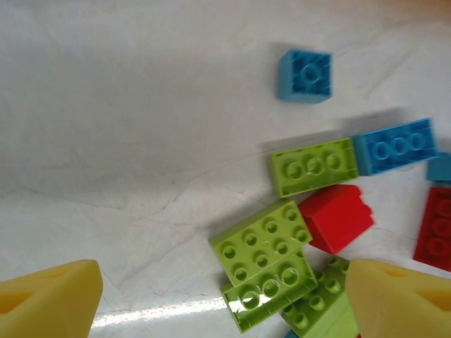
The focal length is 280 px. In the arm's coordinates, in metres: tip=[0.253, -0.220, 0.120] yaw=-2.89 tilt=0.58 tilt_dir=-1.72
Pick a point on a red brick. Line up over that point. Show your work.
Red brick: pixel (335, 217)
Going straight down, the gripper lands at: (186, 232)
Offset right in the picture ≈ 0.093 m
Offset up in the picture ≈ 0.010 m
Picture right, in the arm's axes = (cos(yaw), sin(yaw)) = (cos(-2.89), sin(-2.89)) = (-0.969, -0.249)
Picture up, in the arm's axes = (-sin(yaw), cos(yaw)) = (0.249, -0.969)
Move = offset right * picture right + offset up * picture up = 0.093 * (-0.969, -0.249) + 0.010 * (0.249, -0.969) = (-0.088, -0.033) m
Target = tip + move = (0.253, -0.220) + (-0.088, -0.033) = (0.165, -0.253) m
Length of the move = sqrt((-0.088)^2 + (-0.033)^2) = 0.094 m
Lined up already (within 0.02 m)? 0.094 >= 0.02, so no
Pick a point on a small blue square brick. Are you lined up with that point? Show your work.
Small blue square brick: pixel (304, 74)
Going straight down, the gripper lands at: (186, 232)
Offset right in the picture ≈ 0.080 m
Offset up in the picture ≈ 0.109 m
Picture right, in the arm's axes = (cos(yaw), sin(yaw)) = (cos(-2.89), sin(-2.89)) = (-0.969, -0.249)
Picture up, in the arm's axes = (-sin(yaw), cos(yaw)) = (0.249, -0.969)
Move = offset right * picture right + offset up * picture up = 0.080 * (-0.969, -0.249) + 0.109 * (0.249, -0.969) = (-0.050, -0.126) m
Target = tip + move = (0.253, -0.220) + (-0.050, -0.126) = (0.203, -0.346) m
Length of the move = sqrt((-0.050)^2 + (-0.126)^2) = 0.136 m
Lined up (within 0.02 m)? 0.136 >= 0.02, so no
